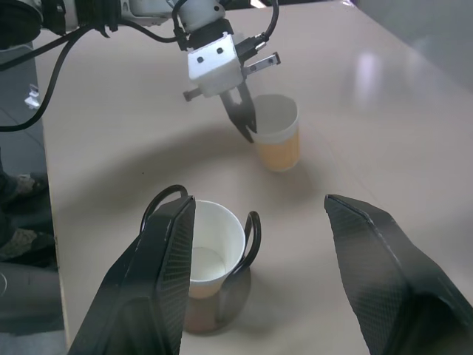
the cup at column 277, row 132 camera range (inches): 13
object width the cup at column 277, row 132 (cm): 6
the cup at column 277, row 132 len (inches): 4
